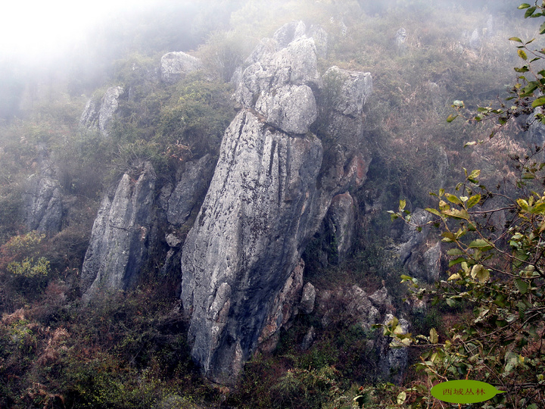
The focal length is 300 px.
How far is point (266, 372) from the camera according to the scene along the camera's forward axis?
934 centimetres

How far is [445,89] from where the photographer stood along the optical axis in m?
17.3

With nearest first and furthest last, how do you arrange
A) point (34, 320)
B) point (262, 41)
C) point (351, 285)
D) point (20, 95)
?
point (34, 320) → point (351, 285) → point (262, 41) → point (20, 95)

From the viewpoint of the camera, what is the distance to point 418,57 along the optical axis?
18375mm

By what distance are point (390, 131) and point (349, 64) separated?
5076 mm

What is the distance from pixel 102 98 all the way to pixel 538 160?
2157cm

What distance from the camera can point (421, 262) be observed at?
12508 mm

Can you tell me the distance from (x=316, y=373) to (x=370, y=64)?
16.5m

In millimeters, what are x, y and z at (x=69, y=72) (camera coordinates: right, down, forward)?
(-14633, -9510, 21578)

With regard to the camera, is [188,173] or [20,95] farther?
[20,95]

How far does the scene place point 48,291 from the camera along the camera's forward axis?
396 inches

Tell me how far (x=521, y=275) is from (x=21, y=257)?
44.6 feet

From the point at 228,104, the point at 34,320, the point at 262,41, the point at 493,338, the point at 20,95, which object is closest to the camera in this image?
the point at 493,338

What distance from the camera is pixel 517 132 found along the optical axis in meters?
15.2

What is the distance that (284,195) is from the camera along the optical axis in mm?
9703

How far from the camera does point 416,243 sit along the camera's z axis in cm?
1275

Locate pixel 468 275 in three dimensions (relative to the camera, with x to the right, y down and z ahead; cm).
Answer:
(220, 79, 335)

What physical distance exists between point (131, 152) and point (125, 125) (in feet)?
7.84

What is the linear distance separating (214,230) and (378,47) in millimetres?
17204

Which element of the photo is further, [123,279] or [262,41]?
[262,41]

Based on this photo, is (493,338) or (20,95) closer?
(493,338)

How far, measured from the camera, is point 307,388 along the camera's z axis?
876cm

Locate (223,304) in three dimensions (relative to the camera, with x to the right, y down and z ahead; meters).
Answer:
(-1.51, 3.10, 9.27)
